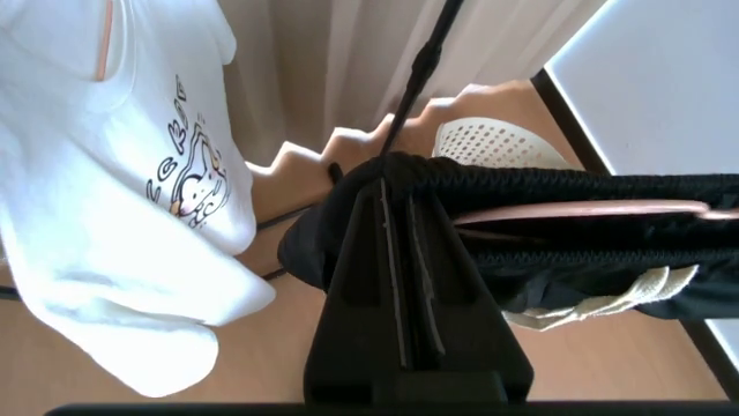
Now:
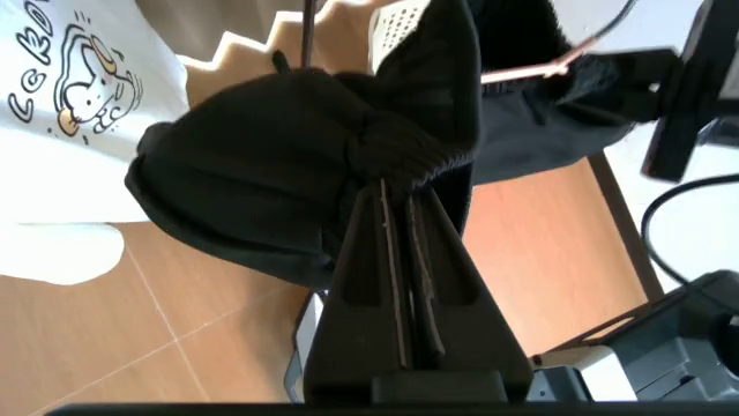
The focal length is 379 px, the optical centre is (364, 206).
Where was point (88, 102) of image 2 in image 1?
[194, 195]
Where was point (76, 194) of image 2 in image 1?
[184, 287]
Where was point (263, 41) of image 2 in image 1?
[320, 151]
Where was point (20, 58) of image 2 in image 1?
[165, 146]
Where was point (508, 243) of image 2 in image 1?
[574, 361]
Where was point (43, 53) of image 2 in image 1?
[180, 144]
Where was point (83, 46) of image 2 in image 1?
[203, 142]
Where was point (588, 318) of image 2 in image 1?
out of view
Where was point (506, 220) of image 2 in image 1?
[568, 334]
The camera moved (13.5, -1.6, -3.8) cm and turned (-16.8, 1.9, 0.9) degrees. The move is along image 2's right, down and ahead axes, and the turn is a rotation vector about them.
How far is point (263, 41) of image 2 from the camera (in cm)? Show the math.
Same point in image 1: (320, 151)
Lens distortion: small
Corrected for the turn = (320, 151) rotated by (16.8, -1.9, -0.9) degrees = (301, 29)
Shift in x = 301 - 263 = 38 px
Pixels from centre = 301 - 364 = -63 px
Depth = (focal length * move right - pixels from centre * move ahead) / shift = (379 * 13.5 - (-63) * (-3.8)) / 38 = (5116.5 - 239.4) / 38 = 4877.1 / 38 = 128.3 cm
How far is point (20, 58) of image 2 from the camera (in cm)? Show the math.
Same point in image 1: (165, 146)
Lens distortion: small
Corrected for the turn = (165, 146) rotated by (16.8, -1.9, -0.9) degrees = (126, 24)
Shift in x = 126 - 20 = 106 px
Pixels from centre = 126 - 364 = -238 px
Depth = (focal length * move right - pixels from centre * move ahead) / shift = (379 * 13.5 - (-238) * (-3.8)) / 106 = (5116.5 - 904.4) / 106 = 4212.1 / 106 = 39.7 cm
